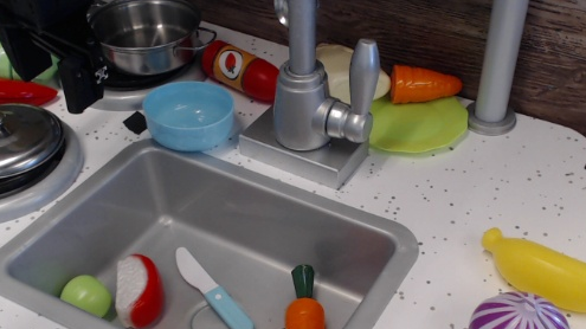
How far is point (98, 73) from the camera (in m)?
0.477
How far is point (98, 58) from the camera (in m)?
0.486
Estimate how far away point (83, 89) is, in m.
0.504
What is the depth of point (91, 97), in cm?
51.6
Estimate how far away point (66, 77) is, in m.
0.480
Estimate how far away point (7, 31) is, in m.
0.492
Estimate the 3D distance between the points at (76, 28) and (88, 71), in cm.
2.7
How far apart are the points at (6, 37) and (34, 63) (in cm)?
3.6
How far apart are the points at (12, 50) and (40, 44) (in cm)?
2.8
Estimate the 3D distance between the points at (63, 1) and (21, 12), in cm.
2.7
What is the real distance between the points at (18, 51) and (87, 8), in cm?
6.7
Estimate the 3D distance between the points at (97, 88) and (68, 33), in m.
0.053
